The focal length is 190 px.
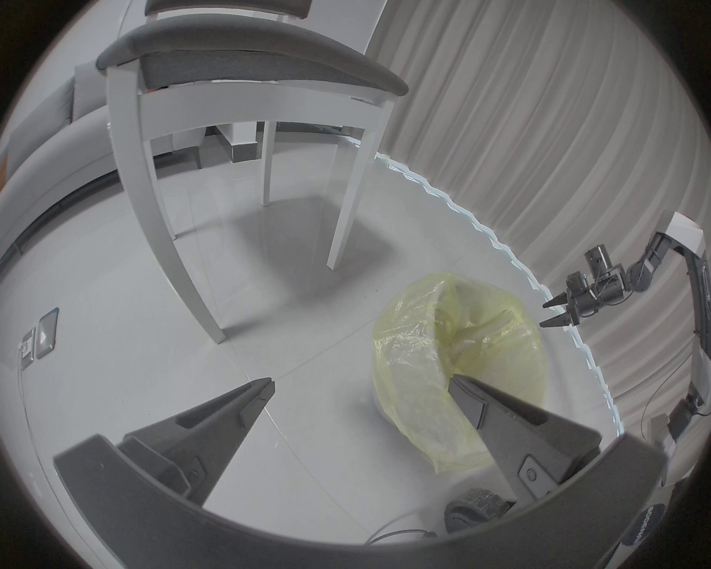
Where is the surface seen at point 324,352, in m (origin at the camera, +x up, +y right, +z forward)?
(-0.139, -0.067, 0.382)

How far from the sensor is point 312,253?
0.54 metres

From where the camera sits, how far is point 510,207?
1017 mm

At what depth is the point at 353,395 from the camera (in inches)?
13.54

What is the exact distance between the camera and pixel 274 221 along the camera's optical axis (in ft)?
1.91

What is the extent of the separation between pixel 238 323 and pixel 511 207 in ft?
5.11

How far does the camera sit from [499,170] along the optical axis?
971mm

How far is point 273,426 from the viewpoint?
26.8 cm

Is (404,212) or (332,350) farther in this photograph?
(404,212)

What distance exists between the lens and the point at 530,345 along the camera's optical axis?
0.22 meters

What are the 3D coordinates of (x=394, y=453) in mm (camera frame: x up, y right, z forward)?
(-321, 70, 289)

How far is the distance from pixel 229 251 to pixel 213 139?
127.3 centimetres

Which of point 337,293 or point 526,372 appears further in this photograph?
point 337,293

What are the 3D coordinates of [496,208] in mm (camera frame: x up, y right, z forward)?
(521, 935, 1064)

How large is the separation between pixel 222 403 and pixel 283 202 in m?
0.74

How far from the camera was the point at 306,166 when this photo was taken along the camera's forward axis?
0.95 meters

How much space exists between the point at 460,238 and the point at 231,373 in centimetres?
111.3

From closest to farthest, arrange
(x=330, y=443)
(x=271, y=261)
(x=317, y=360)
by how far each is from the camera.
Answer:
1. (x=330, y=443)
2. (x=317, y=360)
3. (x=271, y=261)

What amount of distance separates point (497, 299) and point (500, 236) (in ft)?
3.92

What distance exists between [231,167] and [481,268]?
4.324 ft

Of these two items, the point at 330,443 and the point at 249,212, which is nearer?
the point at 330,443

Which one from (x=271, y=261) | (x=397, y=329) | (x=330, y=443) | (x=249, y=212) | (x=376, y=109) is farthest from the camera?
(x=249, y=212)

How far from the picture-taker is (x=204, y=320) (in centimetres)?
25.6
